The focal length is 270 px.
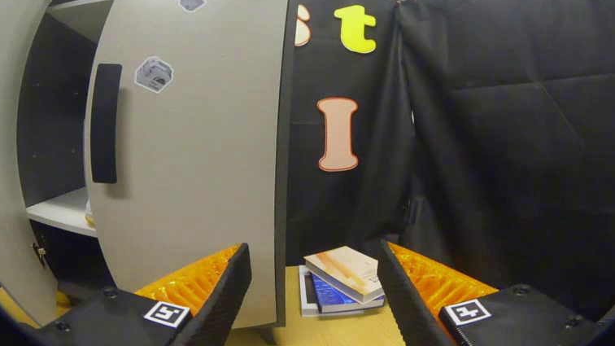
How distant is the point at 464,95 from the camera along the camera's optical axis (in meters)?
0.718

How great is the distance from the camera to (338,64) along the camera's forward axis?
100.2cm

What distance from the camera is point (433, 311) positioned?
7.9 centimetres

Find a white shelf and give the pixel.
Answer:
(64, 209)

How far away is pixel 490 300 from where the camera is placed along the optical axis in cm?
6.8

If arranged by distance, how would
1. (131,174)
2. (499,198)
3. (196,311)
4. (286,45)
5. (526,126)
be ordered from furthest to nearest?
(499,198) → (526,126) → (286,45) → (131,174) → (196,311)

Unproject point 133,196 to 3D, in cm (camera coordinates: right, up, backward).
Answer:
(-21.2, -4.1, -26.8)

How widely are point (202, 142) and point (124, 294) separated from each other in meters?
0.256

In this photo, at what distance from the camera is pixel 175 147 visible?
0.939ft

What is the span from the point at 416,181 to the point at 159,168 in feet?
3.349

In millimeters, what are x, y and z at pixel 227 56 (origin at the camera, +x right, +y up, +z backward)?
(-106, 166, -293)

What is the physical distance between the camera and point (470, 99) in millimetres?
694

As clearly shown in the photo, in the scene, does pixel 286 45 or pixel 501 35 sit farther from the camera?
pixel 501 35

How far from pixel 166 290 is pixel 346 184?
1.016 meters

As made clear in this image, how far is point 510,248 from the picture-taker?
1.861 feet

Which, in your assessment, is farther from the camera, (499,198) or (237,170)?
(499,198)

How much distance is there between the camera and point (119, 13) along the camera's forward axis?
20.2 cm

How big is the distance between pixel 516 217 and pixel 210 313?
2.580 ft
